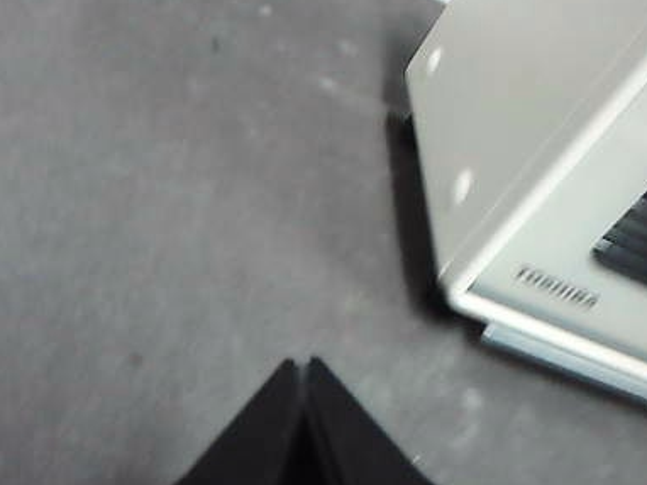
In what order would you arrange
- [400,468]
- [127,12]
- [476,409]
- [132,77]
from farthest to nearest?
[127,12], [132,77], [476,409], [400,468]

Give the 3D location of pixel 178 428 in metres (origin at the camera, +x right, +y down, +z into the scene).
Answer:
(-0.049, 0.063, 0.266)

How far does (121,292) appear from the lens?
0.969 feet

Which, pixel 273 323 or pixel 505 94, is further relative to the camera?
pixel 505 94

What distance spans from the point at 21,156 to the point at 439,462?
0.698 feet

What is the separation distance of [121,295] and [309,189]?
0.140m

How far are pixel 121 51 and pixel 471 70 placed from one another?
0.190 m

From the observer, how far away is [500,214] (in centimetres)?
31.9

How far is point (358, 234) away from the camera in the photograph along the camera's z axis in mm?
397

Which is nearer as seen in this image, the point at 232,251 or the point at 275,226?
the point at 232,251

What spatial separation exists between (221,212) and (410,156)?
0.558 ft

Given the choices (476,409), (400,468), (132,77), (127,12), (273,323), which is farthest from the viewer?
(127,12)

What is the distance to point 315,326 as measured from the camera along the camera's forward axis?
0.333 meters

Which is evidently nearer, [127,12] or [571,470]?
[571,470]

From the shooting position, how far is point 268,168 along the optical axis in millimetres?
402

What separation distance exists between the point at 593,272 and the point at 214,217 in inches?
6.62

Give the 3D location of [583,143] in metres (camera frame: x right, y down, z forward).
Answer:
(0.096, -0.037, 0.287)

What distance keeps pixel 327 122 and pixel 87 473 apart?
27.9cm

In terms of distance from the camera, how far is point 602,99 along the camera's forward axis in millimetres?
279

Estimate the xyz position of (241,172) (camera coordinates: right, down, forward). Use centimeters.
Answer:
(-4.2, -3.6, 38.9)

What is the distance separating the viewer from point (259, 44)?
0.499 m

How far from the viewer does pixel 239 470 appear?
0.289 feet

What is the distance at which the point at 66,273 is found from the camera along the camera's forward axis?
0.946 feet
